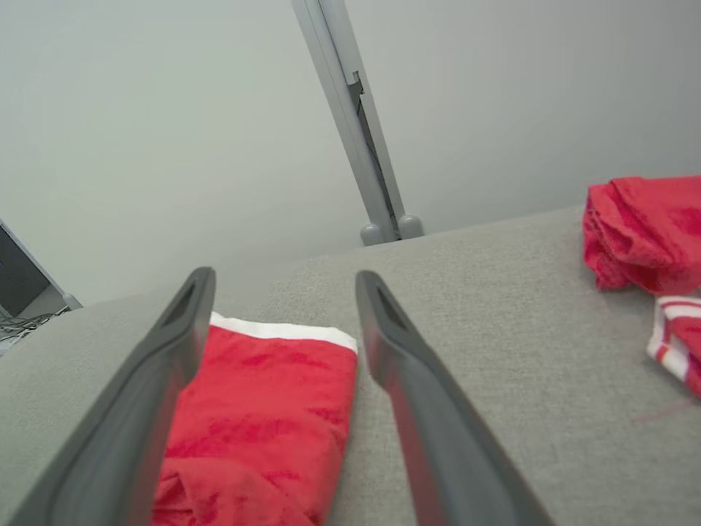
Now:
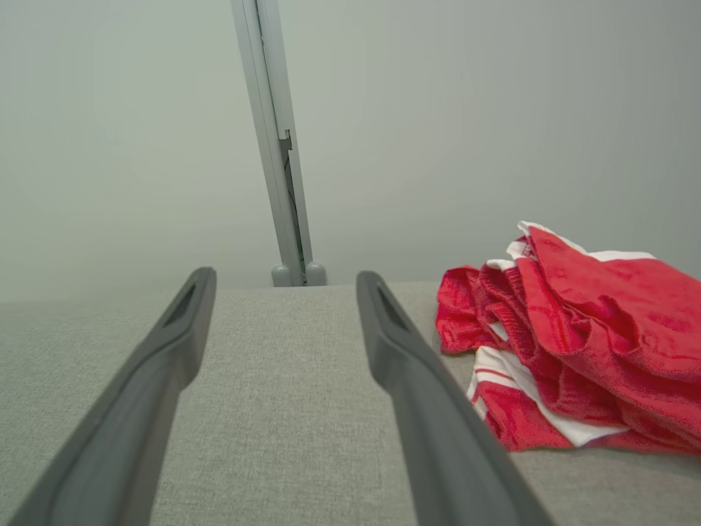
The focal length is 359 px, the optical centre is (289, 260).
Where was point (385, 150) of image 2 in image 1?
[475, 68]
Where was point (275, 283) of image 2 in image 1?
[366, 243]
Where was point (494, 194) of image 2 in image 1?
[625, 92]
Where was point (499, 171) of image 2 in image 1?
[629, 61]
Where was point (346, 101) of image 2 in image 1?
[418, 20]
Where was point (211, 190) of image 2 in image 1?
[284, 158]
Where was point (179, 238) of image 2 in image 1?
[260, 214]
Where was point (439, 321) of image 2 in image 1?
[590, 253]
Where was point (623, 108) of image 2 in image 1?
out of view
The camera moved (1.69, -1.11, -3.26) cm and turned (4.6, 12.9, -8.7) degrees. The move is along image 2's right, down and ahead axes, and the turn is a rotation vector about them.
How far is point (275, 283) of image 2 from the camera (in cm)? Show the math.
Match in image 1: (366, 243)
Lens distortion: small
With the camera's turn undone = (366, 243) rotated by (-4.6, -12.9, 8.7) degrees = (284, 277)
Parallax in x = 284 − 275 = 9 px, too small to triangulate
Estimated depth ≈ 75.9 cm
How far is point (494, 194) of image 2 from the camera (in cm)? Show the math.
Match in image 1: (625, 92)
Lens distortion: too large to triangulate
Estimated depth ≈ 61.5 cm
